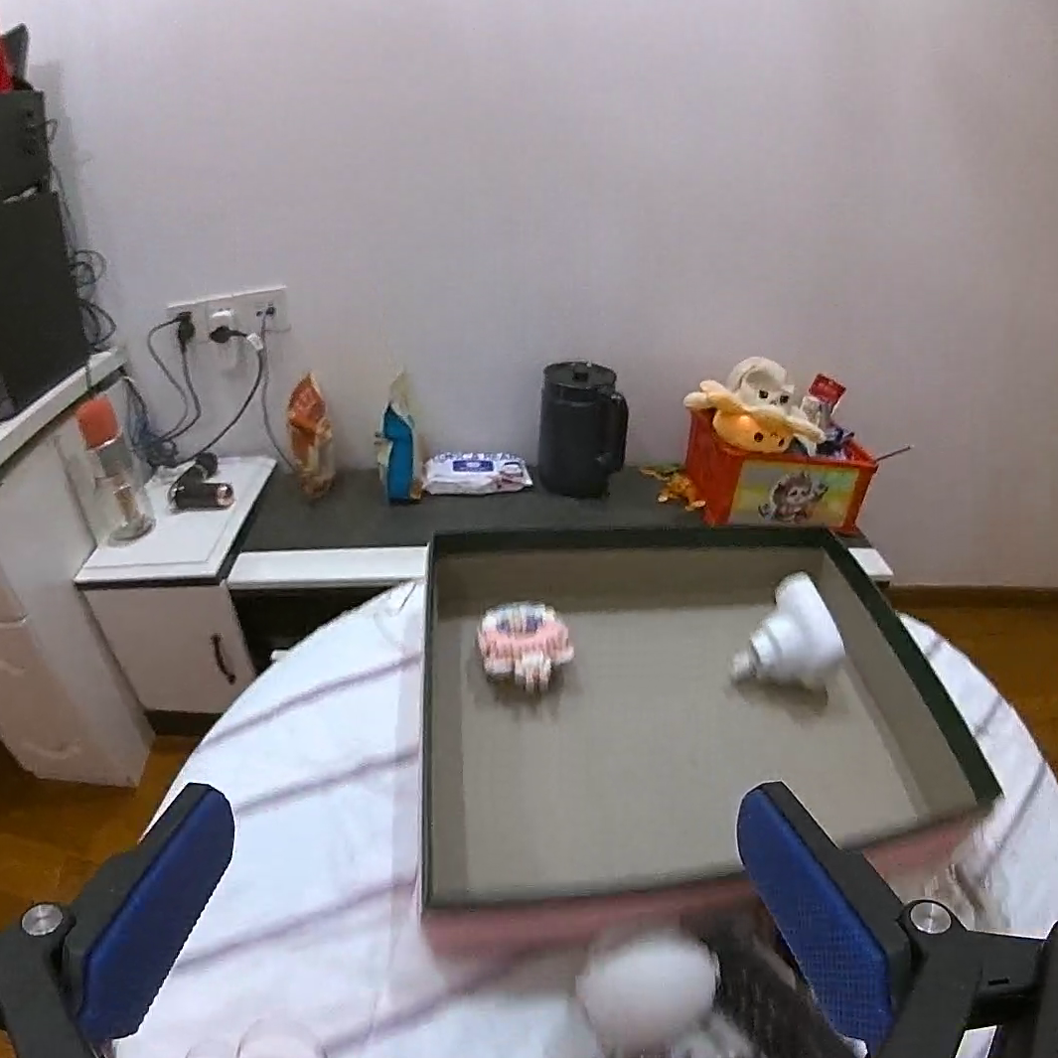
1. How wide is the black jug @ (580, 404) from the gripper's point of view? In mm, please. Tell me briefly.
The true width of the black jug @ (580, 404) is 153 mm.
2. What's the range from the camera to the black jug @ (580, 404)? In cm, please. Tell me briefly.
In this image, the depth of the black jug @ (580, 404) is roughly 99.9 cm.
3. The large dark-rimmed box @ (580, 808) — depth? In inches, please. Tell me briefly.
The large dark-rimmed box @ (580, 808) has a depth from the camera of 11.5 in.
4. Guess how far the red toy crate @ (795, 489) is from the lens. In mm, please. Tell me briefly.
From where the picture was taken, the red toy crate @ (795, 489) is about 992 mm away.
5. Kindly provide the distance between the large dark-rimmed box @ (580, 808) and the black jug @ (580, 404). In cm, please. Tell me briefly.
The large dark-rimmed box @ (580, 808) and the black jug @ (580, 404) sit about 84.8 cm from each other.
